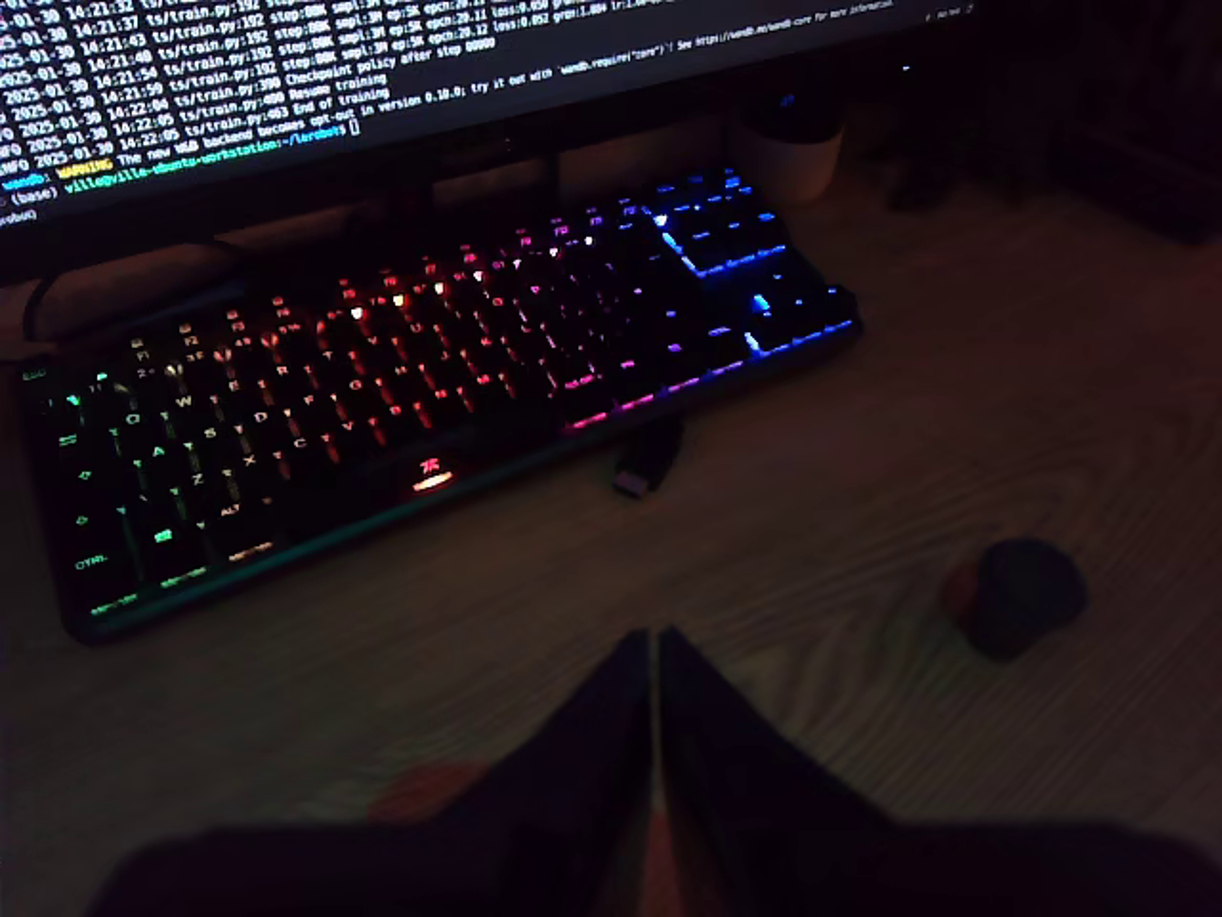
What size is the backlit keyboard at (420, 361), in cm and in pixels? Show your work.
Actual span: about 34.5 cm
Endpoints: (43, 510), (780, 220)
Span in pixels = sqrt((780 - 43)^2 + (510 - 220)^2) = 792 px
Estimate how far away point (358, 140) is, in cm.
32.7
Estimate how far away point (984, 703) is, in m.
0.308
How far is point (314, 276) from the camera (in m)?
0.393
